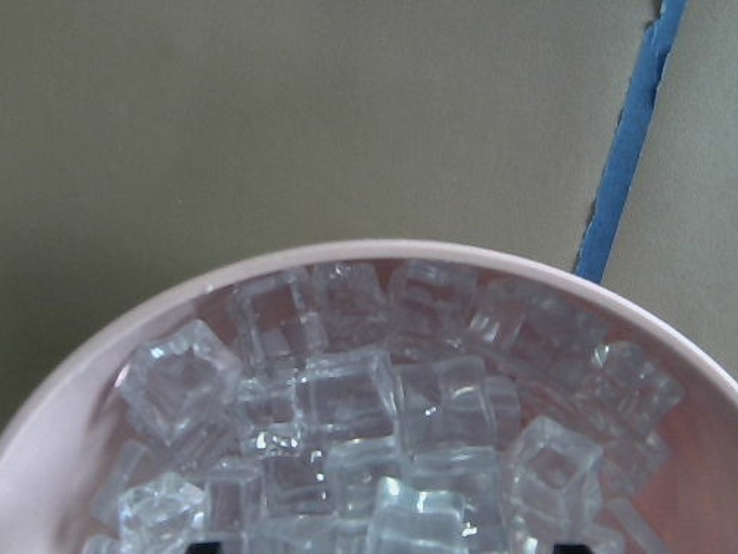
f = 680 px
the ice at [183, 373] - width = 3 centimeters
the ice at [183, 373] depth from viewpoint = 19 centimeters
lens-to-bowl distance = 17 centimeters
